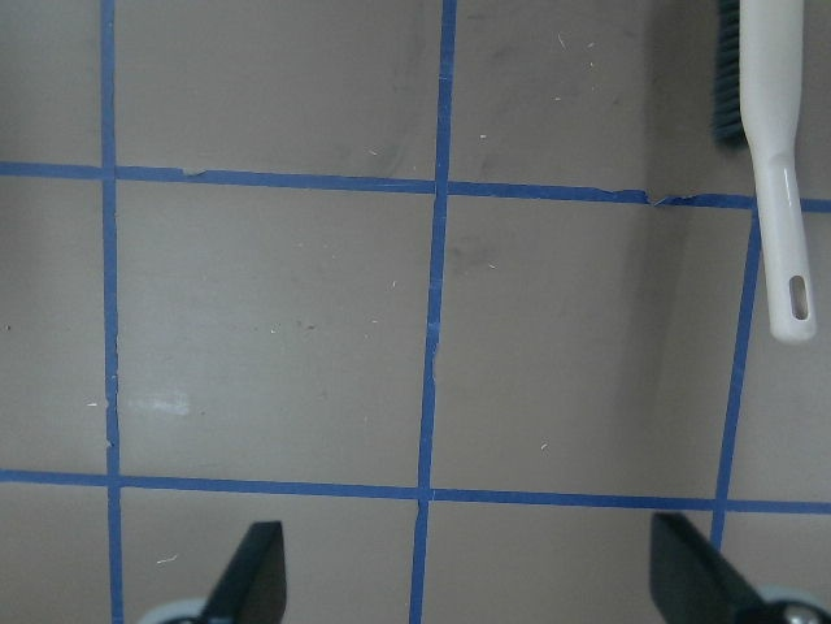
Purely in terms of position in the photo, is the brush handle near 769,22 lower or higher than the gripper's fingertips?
Higher.
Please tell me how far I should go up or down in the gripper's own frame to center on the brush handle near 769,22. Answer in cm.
Up 21.8 cm.
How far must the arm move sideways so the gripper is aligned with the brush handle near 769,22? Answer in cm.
Right 20.7 cm.
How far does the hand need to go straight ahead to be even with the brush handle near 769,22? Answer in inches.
9.6 in.
